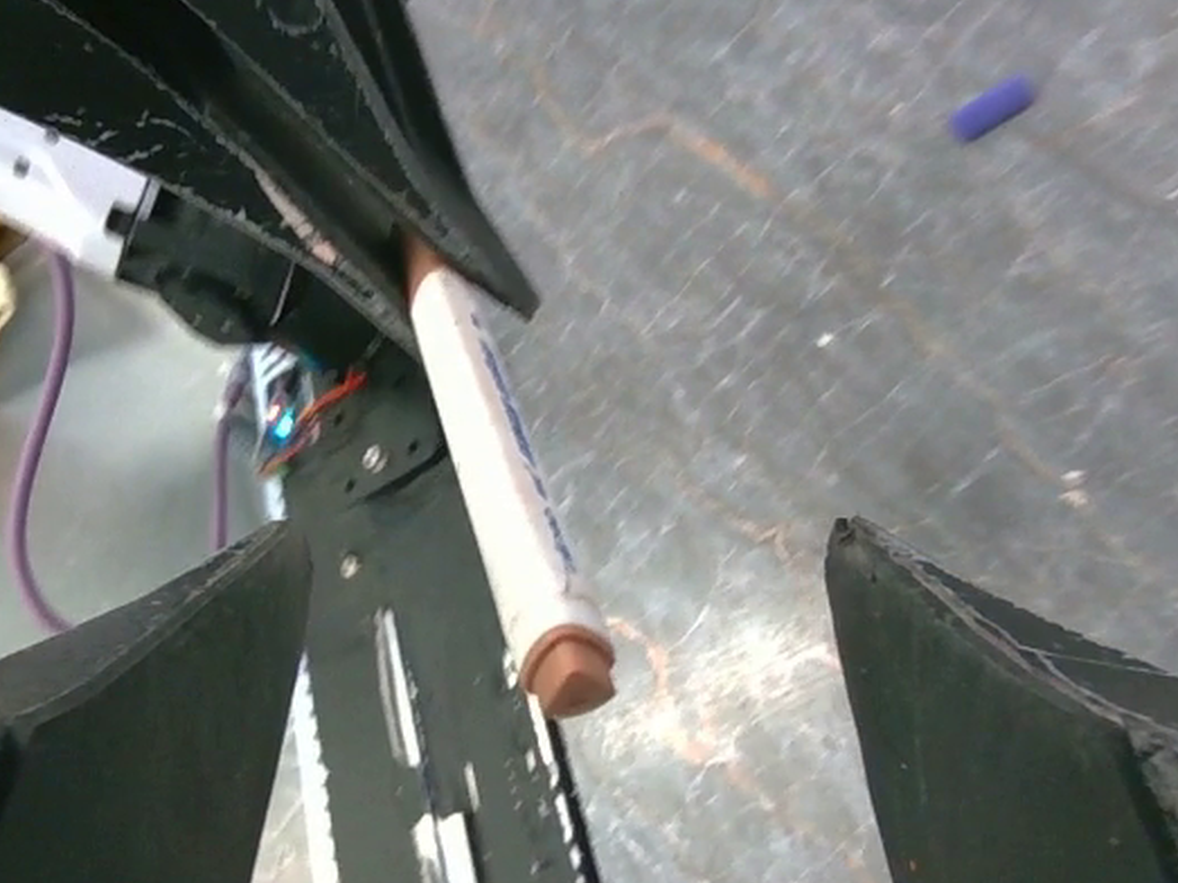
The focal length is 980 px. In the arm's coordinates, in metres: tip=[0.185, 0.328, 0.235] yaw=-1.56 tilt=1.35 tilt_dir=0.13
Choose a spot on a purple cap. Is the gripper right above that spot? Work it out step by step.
Purple cap: at (1003, 100)
Spot straight below the gripper: (567, 538)
Offset right in the picture ≈ 0.077 m
Offset up in the picture ≈ 0.229 m
Picture right, in the arm's axes = (cos(yaw), sin(yaw)) = (cos(-1.56), sin(-1.56)) = (0.011, -1.000)
Picture up, in the arm's axes = (-sin(yaw), cos(yaw)) = (1.000, 0.011)
Move = offset right * picture right + offset up * picture up = 0.077 * (0.011, -1.000) + 0.229 * (1.000, 0.011) = (0.230, -0.074) m
New position = tip + move = (0.185, 0.328) + (0.230, -0.074) = (0.415, 0.254) m
Length of the move = sqrt(0.230^2 + (-0.074)^2) = 0.242 m
Lined up (within 0.02 m)? 0.242 >= 0.02, so no
